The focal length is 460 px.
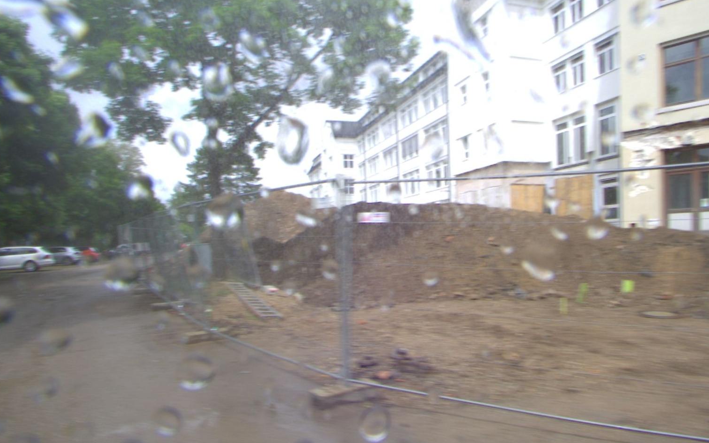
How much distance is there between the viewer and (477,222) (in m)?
12.1

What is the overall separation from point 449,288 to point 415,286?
775 millimetres

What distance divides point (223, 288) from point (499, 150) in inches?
993

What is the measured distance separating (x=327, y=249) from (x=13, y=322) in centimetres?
713

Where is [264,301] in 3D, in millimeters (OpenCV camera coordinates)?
(-1931, 1664, 9960)

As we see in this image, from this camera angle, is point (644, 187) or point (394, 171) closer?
point (644, 187)

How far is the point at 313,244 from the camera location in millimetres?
14377

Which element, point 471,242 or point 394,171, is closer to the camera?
point 471,242

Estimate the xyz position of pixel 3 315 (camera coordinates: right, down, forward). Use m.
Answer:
(-7.23, 1.88, 9.75)

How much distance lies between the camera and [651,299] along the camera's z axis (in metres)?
8.90

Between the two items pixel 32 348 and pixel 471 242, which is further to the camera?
pixel 471 242

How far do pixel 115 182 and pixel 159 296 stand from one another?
1929 inches

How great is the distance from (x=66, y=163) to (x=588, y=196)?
28373mm

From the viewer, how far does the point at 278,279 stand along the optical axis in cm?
1344

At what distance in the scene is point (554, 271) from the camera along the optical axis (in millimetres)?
10822

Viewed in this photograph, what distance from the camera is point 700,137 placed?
17789 mm

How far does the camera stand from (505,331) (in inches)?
264

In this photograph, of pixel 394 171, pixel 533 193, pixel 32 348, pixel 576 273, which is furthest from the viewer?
pixel 394 171

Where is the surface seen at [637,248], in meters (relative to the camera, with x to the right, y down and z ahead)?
(6.80, 0.61, 10.71)

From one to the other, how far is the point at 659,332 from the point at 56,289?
15.7 meters

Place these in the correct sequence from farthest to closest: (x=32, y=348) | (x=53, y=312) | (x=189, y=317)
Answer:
(x=53, y=312)
(x=189, y=317)
(x=32, y=348)

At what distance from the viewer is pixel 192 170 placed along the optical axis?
2802 inches

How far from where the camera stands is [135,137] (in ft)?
47.7
